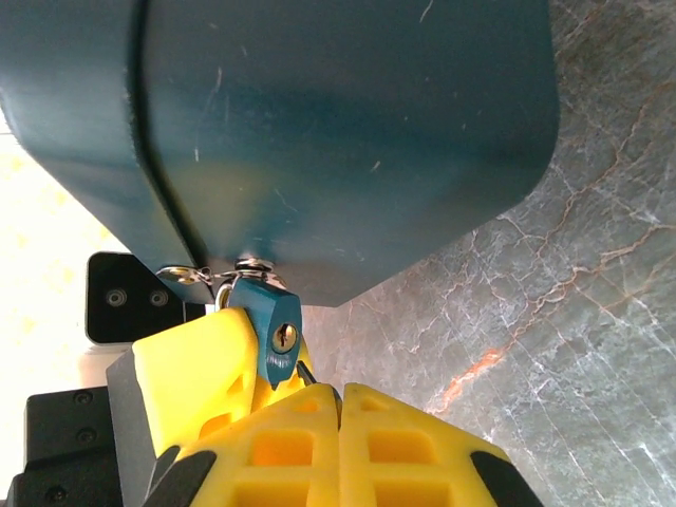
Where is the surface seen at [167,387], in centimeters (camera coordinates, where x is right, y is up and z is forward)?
(-4.7, -3.7, 11.0)

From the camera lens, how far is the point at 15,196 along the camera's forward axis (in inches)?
27.47

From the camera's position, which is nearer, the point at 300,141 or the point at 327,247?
the point at 300,141

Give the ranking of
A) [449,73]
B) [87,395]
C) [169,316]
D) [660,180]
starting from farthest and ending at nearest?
[169,316]
[87,395]
[660,180]
[449,73]

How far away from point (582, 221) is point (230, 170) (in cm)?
10.2

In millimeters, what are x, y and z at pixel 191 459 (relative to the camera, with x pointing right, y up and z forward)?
(-23, -32, 62)

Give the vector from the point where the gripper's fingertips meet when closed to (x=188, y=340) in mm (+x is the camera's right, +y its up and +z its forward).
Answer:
(-43, 10, 22)

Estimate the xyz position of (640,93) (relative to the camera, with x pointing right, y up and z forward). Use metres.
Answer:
(0.073, 0.038, 0.100)

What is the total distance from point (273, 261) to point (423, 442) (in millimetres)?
64

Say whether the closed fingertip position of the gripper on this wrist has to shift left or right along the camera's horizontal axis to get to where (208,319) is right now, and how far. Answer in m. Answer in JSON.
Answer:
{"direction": "left", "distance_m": 0.038}

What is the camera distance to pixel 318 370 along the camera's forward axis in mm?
374

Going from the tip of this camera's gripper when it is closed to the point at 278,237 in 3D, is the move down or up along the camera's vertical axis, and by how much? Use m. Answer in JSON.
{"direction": "up", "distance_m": 0.038}

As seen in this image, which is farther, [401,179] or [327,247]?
[327,247]

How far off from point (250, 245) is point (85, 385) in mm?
126

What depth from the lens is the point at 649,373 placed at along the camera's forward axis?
0.108m

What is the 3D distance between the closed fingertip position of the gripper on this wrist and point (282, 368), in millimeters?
26

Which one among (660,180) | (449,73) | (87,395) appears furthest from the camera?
(87,395)

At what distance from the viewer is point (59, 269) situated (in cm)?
68.6

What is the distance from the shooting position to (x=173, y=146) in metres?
0.061

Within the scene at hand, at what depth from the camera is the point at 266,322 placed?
111mm

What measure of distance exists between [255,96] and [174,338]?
8.3 centimetres

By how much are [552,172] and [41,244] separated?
2.630ft

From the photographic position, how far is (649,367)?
0.108 metres

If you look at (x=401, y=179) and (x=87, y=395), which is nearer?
(x=401, y=179)

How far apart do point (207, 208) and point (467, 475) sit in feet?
0.209

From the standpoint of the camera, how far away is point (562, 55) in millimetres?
116

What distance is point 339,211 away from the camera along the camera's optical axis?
0.080 m
